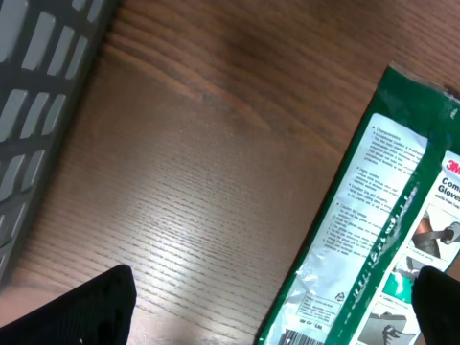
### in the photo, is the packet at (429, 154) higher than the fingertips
Yes.

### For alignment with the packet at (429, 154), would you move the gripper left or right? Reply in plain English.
Right for the packet at (429, 154).

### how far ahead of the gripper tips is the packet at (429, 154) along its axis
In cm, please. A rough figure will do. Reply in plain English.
16cm ahead.

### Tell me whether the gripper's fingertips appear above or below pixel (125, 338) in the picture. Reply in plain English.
In the picture, the gripper's fingertips are above pixel (125, 338).

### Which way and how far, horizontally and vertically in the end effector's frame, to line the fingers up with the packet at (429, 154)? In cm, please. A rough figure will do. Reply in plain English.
Go 13cm right and 3cm down.

